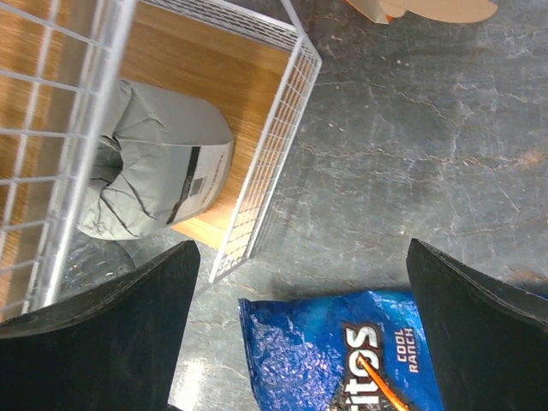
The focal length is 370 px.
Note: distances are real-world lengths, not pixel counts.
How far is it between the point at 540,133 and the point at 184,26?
12.78 inches

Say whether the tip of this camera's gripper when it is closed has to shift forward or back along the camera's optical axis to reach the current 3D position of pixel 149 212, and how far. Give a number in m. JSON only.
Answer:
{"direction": "forward", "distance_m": 0.101}

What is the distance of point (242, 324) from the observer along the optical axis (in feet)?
1.091

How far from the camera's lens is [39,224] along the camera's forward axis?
24.0cm

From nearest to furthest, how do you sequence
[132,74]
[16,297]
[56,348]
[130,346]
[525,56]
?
[56,348] → [130,346] → [16,297] → [525,56] → [132,74]

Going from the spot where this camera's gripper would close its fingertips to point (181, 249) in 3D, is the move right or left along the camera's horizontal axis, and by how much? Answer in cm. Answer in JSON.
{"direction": "left", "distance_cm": 4.4}

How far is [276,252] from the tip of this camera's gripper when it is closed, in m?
0.211

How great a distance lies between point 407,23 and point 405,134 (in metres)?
0.091

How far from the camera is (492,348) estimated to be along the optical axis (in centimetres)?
7.9

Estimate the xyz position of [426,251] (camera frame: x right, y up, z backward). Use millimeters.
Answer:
(53, -16, -124)

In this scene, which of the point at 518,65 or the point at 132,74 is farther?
the point at 132,74

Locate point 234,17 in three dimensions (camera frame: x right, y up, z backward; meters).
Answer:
(-0.035, 0.170, -0.336)

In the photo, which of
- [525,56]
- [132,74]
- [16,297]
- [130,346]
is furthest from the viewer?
[132,74]

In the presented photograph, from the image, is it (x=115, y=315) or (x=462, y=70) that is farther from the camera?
(x=462, y=70)

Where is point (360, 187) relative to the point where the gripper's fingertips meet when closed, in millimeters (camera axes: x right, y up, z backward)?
(67, 34, -178)

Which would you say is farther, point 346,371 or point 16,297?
point 346,371

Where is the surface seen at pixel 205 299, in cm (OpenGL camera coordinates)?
(-6.9, -9.7, -38.7)

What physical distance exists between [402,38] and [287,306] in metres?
0.250

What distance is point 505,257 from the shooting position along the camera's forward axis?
0.299 metres

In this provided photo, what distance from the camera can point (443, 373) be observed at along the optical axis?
108 mm

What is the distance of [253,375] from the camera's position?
1.122ft

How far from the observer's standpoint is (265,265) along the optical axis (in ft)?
1.192

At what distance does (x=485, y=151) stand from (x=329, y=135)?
0.133 metres

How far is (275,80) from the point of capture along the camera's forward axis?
33.4 cm

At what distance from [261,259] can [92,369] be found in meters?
0.285

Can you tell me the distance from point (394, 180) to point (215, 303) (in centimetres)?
21.7

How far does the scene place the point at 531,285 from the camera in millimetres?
296
